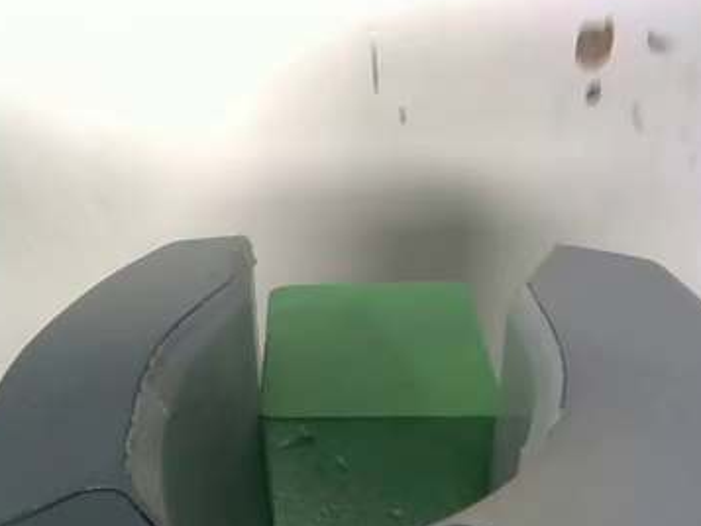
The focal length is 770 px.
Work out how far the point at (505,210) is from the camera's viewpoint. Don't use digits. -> Twenty-seven centimetres.
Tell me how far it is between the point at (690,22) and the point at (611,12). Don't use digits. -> Two centimetres.
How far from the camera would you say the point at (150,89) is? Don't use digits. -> Twenty-four centimetres.
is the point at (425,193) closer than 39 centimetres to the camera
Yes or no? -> Yes.
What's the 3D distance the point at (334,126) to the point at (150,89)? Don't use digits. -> Six centimetres.
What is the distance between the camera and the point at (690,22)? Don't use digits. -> Twenty-four centimetres.
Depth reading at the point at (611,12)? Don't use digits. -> Twenty-four centimetres.
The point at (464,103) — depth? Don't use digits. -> Twenty-five centimetres.
